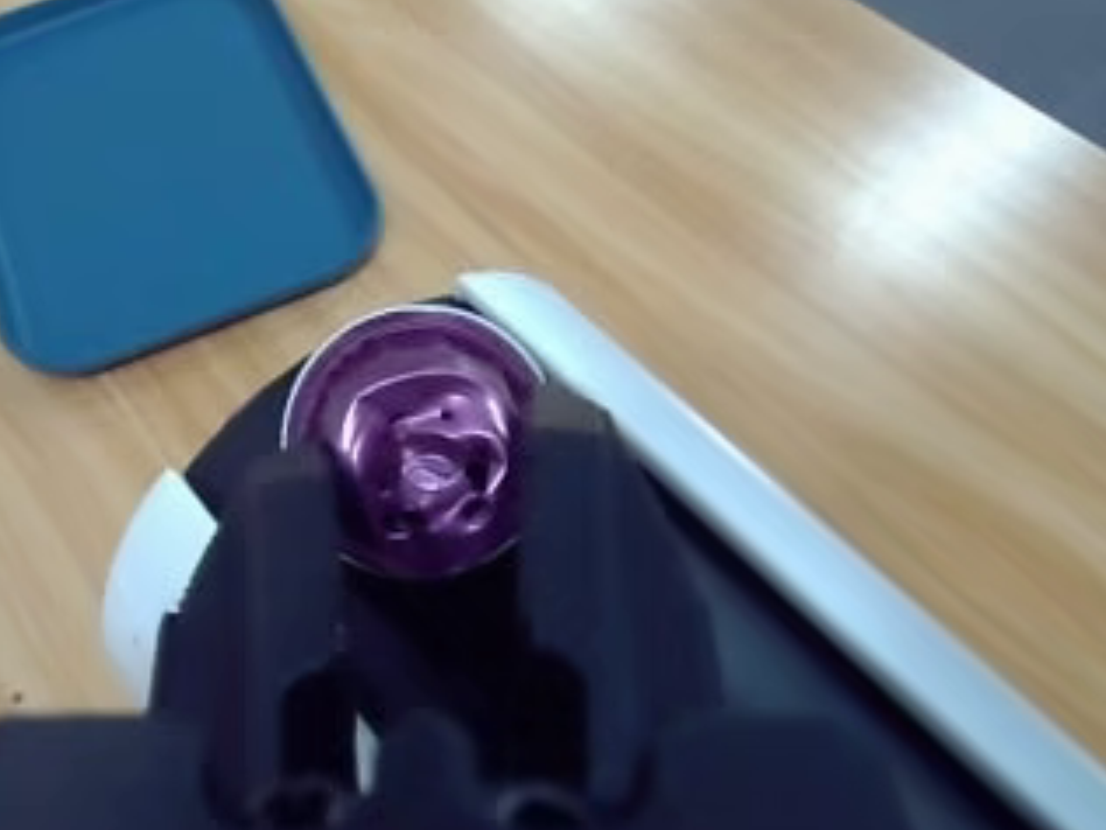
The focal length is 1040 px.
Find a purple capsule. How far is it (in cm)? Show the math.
Pixel: (421, 450)
Endpoints: (387, 575), (426, 305)
Apparent size = sqrt((426 - 387)**2 + (575 - 305)**2) = 273 px
Real size ~ 3.2 cm
Distance = focal length * real size / apparent size = 1040 * 3.2 / 273 = 12.2 cm
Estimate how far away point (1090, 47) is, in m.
1.523
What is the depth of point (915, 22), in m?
1.583
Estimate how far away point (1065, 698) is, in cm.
32.7
